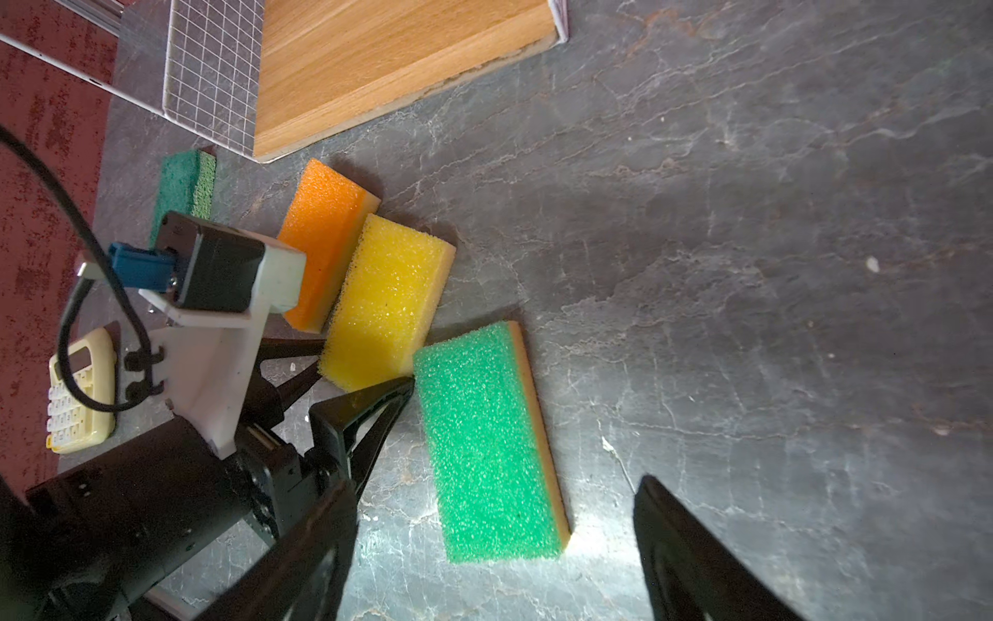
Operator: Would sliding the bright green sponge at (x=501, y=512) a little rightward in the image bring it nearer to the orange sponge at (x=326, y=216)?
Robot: No
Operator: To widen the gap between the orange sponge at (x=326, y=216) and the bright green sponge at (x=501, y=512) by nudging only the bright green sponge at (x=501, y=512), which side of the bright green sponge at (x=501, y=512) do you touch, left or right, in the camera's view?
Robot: Left
